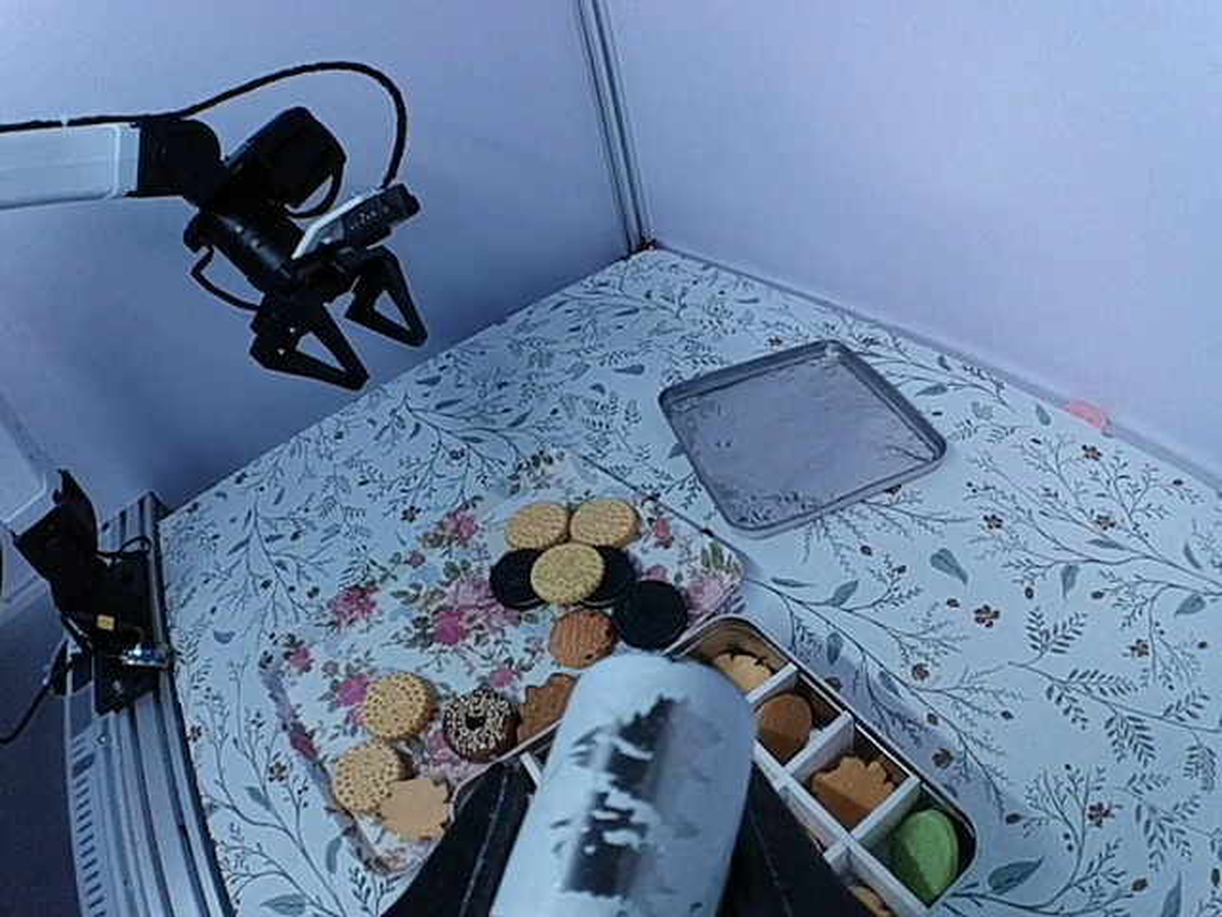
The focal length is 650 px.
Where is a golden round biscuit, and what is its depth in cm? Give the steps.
Location: (537, 526)
Edge pixels: (506, 526), (568, 526)
Span in the image = 568 - 506 = 62 px
Actual span: about 4.7 cm
Distance = focal length * actual span / span in the image = 650 * 4.7 / 62 = 49.3 cm
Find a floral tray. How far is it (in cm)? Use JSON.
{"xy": [426, 616], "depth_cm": 43.3}
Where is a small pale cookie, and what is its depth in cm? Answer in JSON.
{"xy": [396, 711], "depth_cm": 36.3}
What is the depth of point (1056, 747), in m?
0.271
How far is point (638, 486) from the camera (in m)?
0.497
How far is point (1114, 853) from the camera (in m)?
0.217
